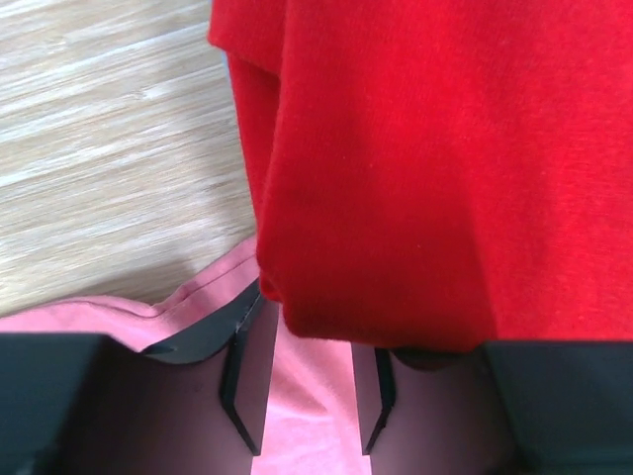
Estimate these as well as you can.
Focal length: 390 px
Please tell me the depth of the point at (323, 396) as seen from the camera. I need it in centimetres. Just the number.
20.3
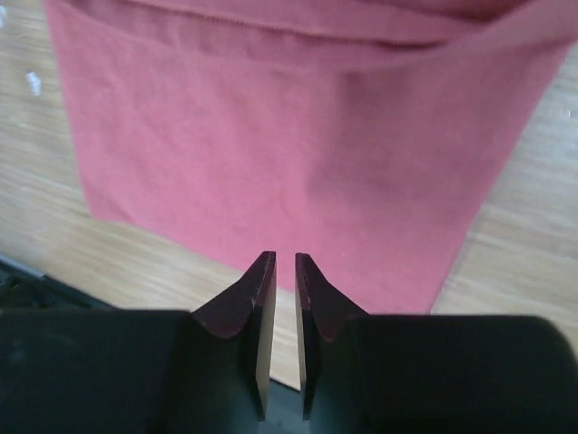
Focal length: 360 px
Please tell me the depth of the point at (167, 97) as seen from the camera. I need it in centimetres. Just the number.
20.2
